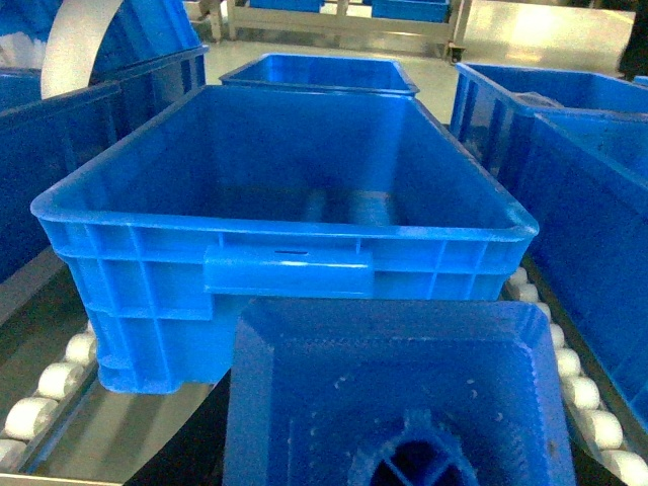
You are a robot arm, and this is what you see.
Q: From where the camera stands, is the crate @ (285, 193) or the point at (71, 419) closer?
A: point at (71, 419)
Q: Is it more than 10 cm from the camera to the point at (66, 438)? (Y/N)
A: Y
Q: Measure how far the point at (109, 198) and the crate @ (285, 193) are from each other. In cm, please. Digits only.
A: 35.4
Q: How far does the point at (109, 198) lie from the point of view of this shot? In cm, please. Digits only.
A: 31.4
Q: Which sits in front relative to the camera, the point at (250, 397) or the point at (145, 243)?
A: point at (250, 397)
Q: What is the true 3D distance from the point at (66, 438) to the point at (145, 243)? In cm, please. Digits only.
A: 19.6
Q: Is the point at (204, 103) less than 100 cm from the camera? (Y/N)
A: Y
